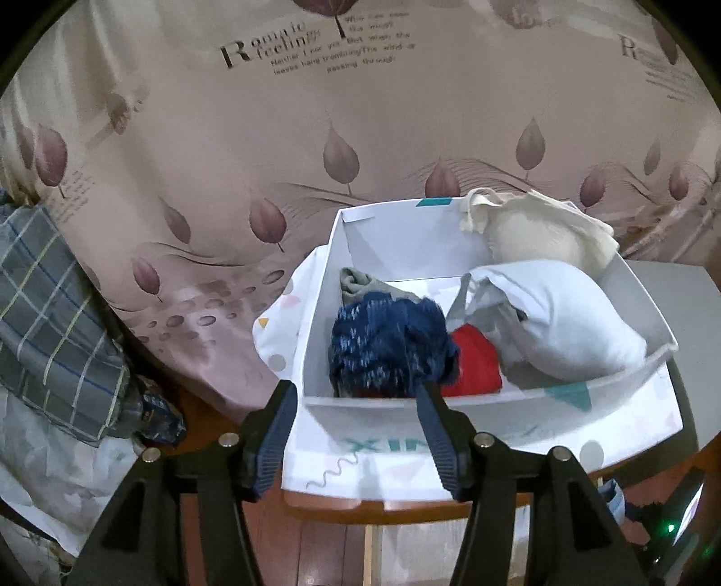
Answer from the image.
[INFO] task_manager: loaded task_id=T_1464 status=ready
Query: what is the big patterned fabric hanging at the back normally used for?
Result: It looks like a curtain, which is normally used to cover a window or screen off an area.
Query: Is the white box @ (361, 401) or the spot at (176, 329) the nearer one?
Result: The nearer one is the white box @ (361, 401).
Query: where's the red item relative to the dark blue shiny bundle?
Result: It's right next to the dark blue bundle, on its right side and partly hidden behind it.
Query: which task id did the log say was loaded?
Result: T_1464
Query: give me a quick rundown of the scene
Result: An open white box holding several bundled cloth or bag-like items sits on a surface with a white, dotted cover, with dark gripper fingers in front of it. Behind it hangs a pinkish-beige fabric printed with leaves and text. Plaid fabric is bunched up on the left, and there's reddish-brown flooring below.
